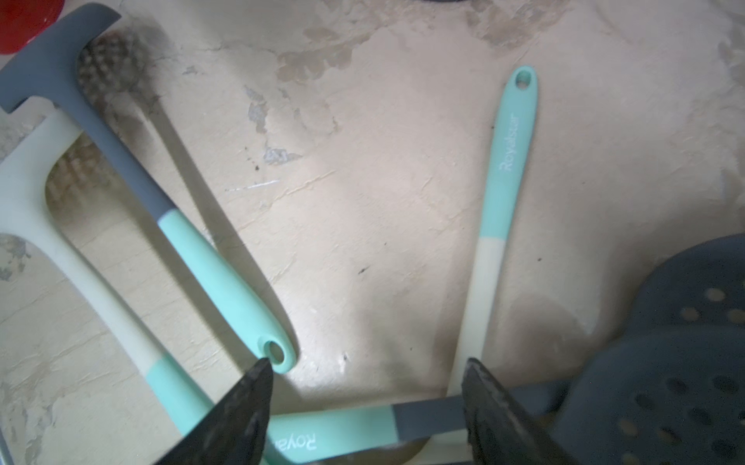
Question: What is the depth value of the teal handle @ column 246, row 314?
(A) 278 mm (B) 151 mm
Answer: (B)

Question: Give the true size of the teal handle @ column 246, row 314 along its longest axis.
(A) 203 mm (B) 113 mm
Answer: (B)

